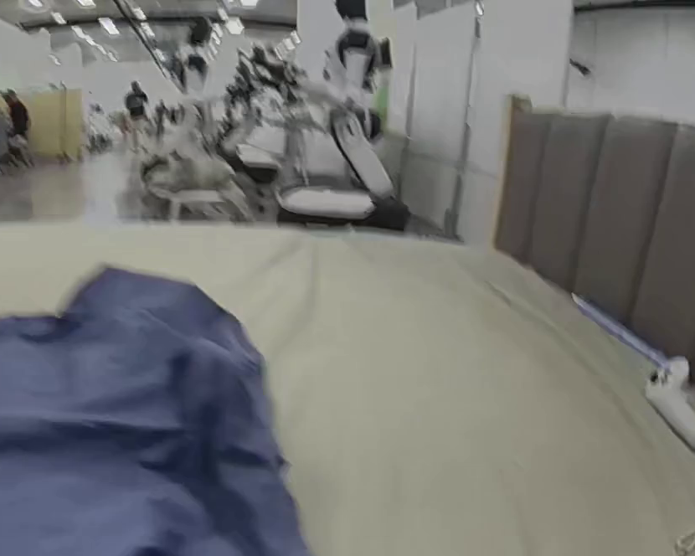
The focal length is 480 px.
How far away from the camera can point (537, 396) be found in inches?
18.21

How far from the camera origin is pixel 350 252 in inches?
35.18

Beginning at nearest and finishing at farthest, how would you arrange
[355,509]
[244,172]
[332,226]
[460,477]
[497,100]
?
[355,509] < [460,477] < [332,226] < [497,100] < [244,172]

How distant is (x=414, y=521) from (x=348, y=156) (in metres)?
2.525

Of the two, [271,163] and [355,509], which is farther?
[271,163]

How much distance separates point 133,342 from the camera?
36.4 cm

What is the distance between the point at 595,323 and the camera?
0.737 meters

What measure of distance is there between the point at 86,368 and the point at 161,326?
0.076 m

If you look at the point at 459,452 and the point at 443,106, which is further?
the point at 443,106

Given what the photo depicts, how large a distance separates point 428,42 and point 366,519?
434.6cm

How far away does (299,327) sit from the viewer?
1.706ft

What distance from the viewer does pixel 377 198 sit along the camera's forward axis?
2.670 m

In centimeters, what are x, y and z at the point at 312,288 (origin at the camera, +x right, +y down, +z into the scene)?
(-4.7, 1.4, 65.9)

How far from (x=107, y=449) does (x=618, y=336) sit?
73.4 cm

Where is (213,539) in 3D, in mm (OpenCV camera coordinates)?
(-65, 135, 214)

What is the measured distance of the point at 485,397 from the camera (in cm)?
44.0

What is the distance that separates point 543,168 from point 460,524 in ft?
2.901

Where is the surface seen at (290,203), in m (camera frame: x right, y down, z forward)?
(-0.293, -0.409, 2.585)

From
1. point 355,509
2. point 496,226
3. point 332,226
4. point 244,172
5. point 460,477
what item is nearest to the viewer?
point 355,509

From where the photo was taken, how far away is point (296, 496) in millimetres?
270

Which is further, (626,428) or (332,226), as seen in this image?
(332,226)

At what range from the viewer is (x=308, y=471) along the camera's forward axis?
29.4cm

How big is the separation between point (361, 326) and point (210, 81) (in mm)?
3727
